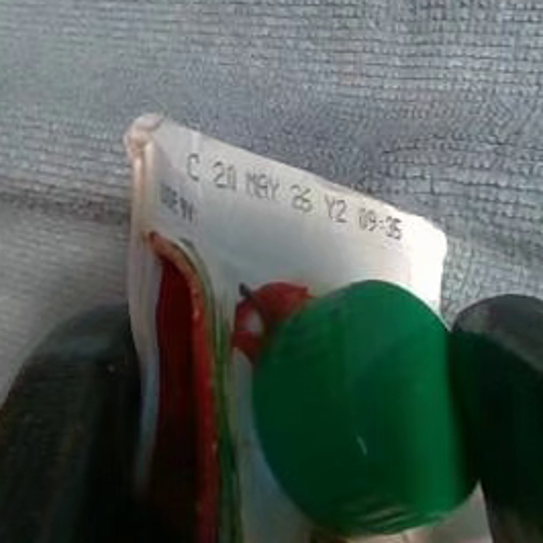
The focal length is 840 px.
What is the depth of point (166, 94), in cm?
15.1
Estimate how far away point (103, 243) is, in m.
0.157
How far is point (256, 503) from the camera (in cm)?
8.7
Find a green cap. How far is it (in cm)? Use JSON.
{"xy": [356, 415], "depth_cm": 8.4}
